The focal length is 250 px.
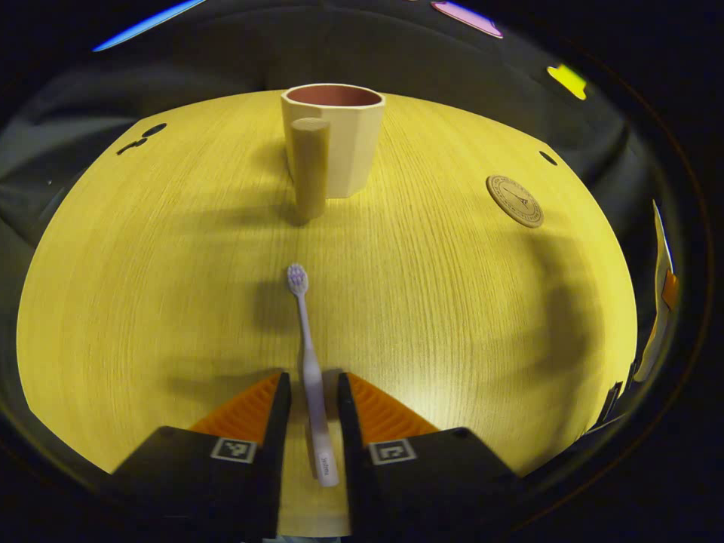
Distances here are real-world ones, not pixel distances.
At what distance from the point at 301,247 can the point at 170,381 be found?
14.8 cm

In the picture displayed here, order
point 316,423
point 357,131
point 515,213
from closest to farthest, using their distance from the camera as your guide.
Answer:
point 316,423 → point 357,131 → point 515,213

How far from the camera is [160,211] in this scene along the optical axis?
0.164m

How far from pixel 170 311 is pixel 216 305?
1.55 inches

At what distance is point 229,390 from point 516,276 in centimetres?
25.5

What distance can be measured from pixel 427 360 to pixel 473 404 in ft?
0.197

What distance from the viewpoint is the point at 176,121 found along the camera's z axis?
0.245 metres

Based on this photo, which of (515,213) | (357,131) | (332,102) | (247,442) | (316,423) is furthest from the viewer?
(515,213)

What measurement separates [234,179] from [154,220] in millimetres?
92

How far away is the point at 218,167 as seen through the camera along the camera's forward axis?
19.9 centimetres

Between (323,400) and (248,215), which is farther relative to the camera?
(248,215)

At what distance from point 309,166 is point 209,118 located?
0.314 m

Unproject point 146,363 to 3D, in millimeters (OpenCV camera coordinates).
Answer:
(-148, 75, 107)

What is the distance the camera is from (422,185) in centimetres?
22.8

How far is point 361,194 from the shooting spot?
0.675 ft

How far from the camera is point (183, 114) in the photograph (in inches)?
10.17

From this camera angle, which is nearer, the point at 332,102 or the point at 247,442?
the point at 247,442

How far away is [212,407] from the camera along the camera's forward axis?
108 millimetres

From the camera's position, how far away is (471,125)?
1.188ft

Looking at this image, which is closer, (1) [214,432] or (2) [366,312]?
(1) [214,432]

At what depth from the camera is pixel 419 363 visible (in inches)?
5.84

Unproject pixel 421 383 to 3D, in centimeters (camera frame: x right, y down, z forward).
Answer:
(4.3, 8.3, 14.2)

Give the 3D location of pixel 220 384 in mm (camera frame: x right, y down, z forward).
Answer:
(-86, 82, 117)
